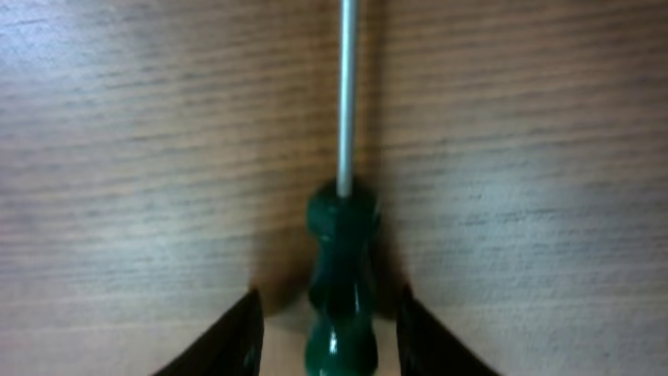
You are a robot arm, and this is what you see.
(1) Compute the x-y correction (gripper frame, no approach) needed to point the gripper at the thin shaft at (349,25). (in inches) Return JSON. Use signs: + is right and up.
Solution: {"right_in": 0.1, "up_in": 2.8}
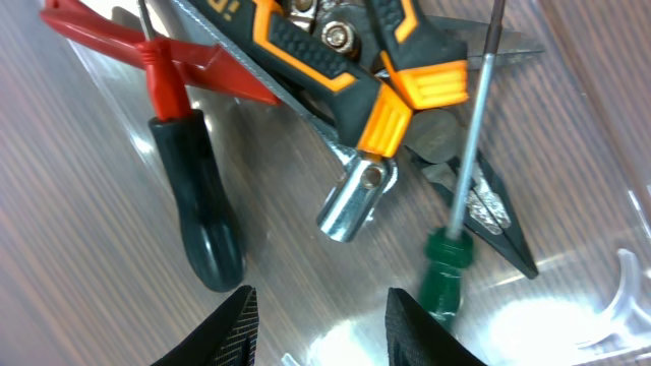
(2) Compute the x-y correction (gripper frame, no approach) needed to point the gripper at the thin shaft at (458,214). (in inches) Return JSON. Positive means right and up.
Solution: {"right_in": 1.7, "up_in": 0.8}
